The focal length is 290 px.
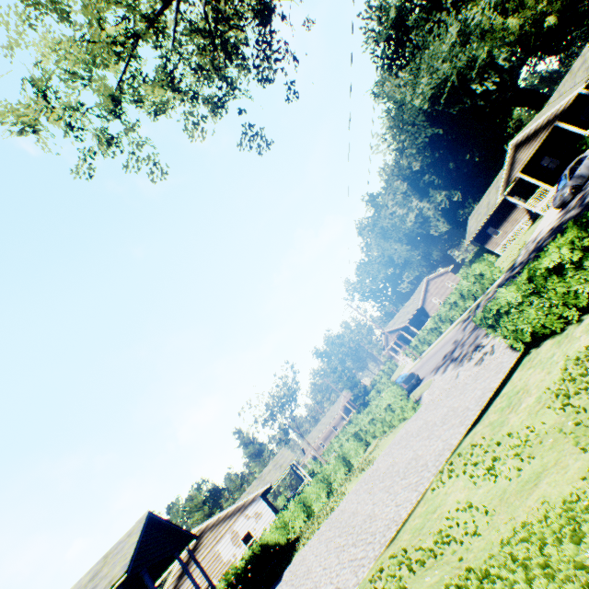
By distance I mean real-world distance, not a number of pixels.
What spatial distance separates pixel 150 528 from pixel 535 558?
62.4 feet

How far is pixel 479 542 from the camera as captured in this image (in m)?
4.48

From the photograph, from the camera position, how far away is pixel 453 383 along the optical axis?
15328 millimetres

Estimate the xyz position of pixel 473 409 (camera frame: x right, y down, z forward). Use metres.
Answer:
(5.73, 3.67, 9.43)

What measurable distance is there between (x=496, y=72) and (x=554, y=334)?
1845 inches

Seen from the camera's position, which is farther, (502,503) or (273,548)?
(273,548)

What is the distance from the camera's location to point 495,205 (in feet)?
119

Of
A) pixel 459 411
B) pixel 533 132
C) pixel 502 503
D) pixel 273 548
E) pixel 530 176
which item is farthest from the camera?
pixel 530 176

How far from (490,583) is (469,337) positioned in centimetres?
1895

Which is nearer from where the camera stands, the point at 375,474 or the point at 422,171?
the point at 375,474

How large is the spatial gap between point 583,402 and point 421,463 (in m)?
5.51

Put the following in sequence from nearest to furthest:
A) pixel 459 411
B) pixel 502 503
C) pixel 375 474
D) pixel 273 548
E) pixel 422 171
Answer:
pixel 502 503 < pixel 459 411 < pixel 375 474 < pixel 273 548 < pixel 422 171

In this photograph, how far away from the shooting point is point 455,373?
1631 centimetres

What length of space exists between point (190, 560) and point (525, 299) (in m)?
29.0

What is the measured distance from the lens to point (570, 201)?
74.8 ft

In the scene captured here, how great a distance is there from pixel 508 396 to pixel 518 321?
8.01 ft

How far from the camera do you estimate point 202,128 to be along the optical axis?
55.0ft

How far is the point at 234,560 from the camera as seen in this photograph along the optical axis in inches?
905

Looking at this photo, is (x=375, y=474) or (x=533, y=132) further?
(x=533, y=132)

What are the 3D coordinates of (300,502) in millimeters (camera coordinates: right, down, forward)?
(483, 16747, 23766)

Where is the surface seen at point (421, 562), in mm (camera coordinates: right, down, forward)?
(2076, 4402, 4832)

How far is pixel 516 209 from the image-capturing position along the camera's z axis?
36.2 meters

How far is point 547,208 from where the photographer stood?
3106 cm
